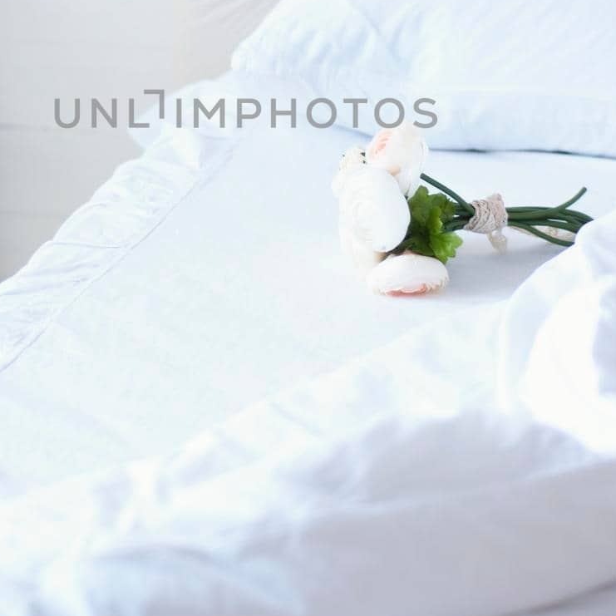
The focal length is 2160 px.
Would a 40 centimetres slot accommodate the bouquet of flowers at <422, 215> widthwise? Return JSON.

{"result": true}

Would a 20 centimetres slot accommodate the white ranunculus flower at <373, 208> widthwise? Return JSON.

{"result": true}

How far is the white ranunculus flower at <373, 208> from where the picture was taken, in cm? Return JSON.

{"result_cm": 222}

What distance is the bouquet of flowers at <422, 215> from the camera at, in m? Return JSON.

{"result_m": 2.26}

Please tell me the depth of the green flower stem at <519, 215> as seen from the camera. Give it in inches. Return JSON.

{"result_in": 91}

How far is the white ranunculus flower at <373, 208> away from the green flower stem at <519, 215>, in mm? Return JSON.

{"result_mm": 185}

